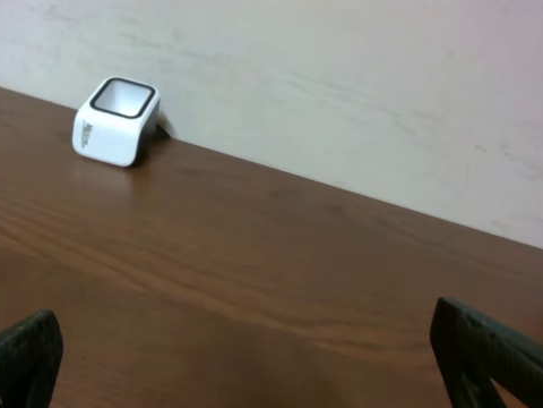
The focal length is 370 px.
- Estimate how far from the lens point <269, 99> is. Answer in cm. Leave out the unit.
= 57.2
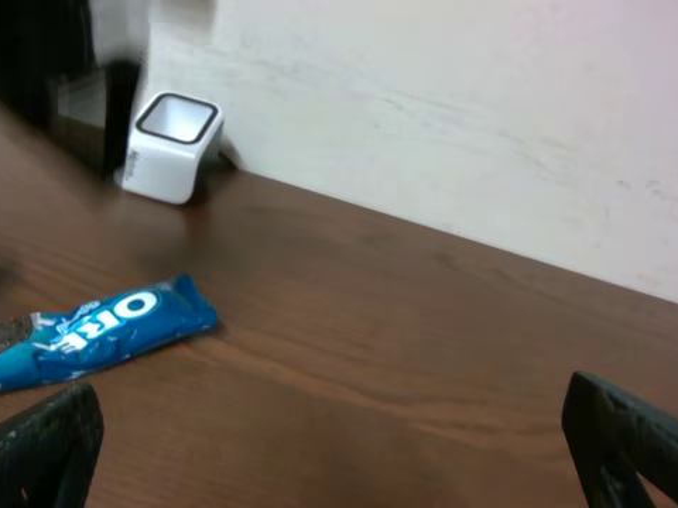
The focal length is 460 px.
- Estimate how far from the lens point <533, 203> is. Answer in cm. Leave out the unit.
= 58.9
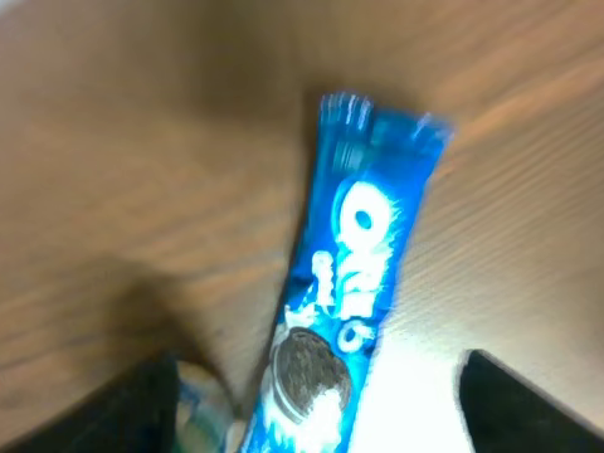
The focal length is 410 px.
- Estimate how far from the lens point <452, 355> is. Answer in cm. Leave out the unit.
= 22.3
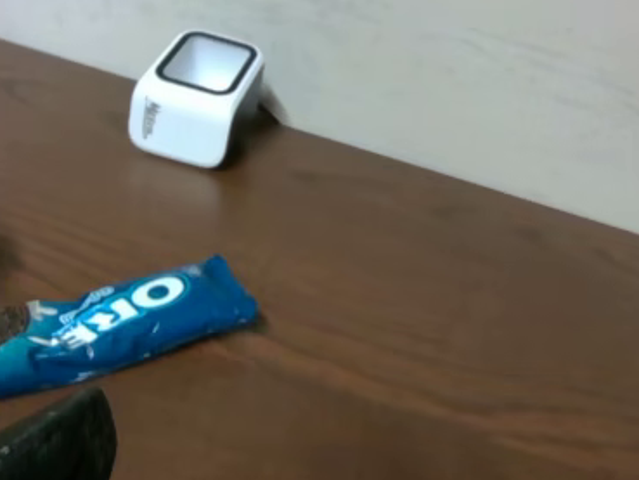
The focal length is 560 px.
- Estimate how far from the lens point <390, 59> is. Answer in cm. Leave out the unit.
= 56.5
